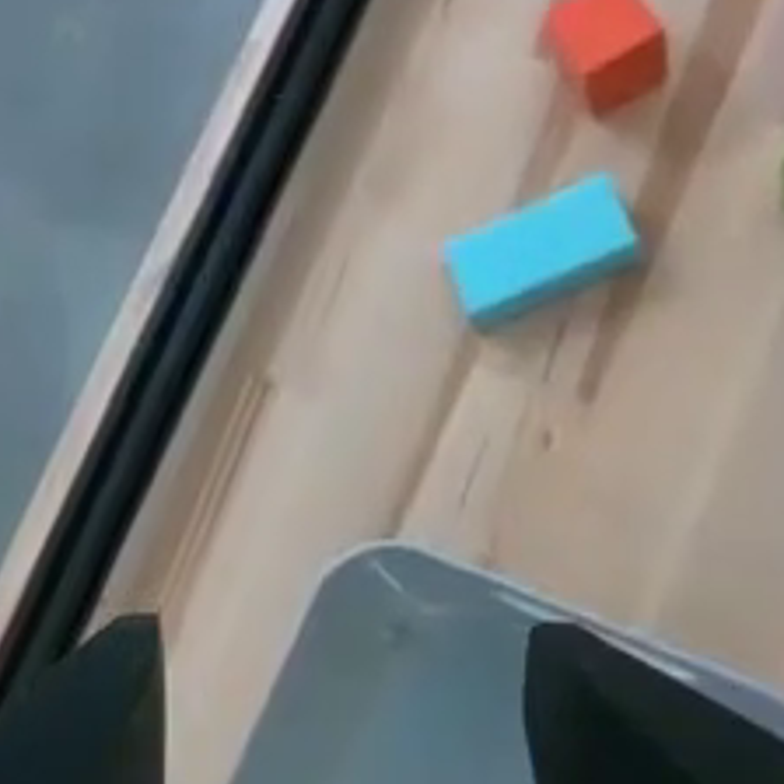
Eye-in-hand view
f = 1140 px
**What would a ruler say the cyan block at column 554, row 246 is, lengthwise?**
about 6.0 centimeters

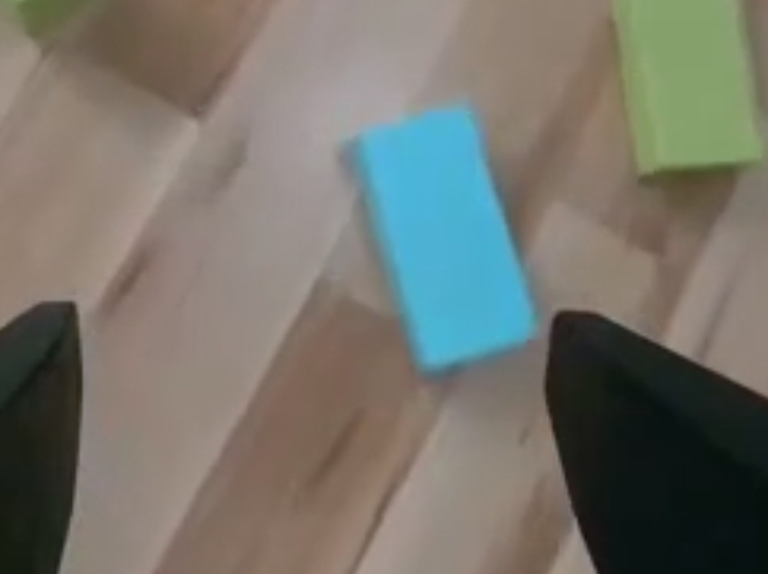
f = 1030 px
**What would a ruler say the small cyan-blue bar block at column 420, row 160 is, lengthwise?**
about 6.0 centimeters

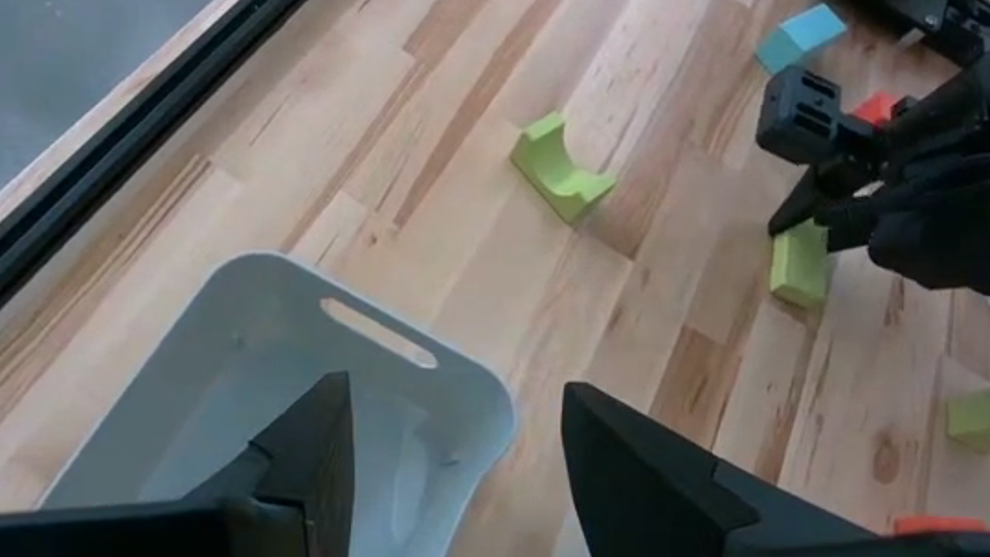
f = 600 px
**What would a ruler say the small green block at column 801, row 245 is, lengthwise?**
about 5.6 centimeters

